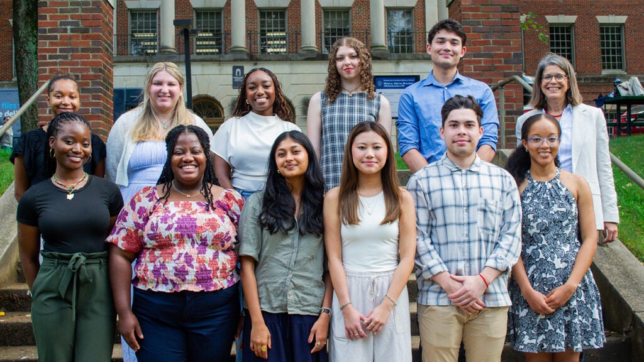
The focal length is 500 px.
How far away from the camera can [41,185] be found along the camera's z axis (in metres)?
2.72

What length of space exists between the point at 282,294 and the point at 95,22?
15.8 ft

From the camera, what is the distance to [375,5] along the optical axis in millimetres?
20250

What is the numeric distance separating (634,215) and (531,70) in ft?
62.9

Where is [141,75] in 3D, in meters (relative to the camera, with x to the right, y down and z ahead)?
(-7.38, -4.34, 20.50)

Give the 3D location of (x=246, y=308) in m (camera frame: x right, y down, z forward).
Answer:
(-0.41, 0.70, 2.73)

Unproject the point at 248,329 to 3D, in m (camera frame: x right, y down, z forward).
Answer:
(-0.40, 0.80, 2.69)

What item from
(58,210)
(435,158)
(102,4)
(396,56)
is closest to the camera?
(58,210)

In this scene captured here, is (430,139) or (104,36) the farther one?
(104,36)

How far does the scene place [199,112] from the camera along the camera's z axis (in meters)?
21.1

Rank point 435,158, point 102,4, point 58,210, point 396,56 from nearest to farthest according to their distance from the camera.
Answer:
point 58,210, point 435,158, point 102,4, point 396,56

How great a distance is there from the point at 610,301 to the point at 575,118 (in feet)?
4.95

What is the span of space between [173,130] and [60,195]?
2.27 feet

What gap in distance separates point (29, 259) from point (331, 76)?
7.04 ft

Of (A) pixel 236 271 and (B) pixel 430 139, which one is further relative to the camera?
(B) pixel 430 139

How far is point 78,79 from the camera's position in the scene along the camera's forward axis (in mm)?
6004

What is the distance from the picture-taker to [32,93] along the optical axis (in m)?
8.57

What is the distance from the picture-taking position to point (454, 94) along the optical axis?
3.44 meters

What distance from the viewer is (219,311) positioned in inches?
104

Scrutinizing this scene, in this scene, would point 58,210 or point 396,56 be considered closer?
point 58,210

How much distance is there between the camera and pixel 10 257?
14.4 feet

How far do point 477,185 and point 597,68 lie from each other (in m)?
24.9

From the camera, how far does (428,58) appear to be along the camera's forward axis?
21125 millimetres
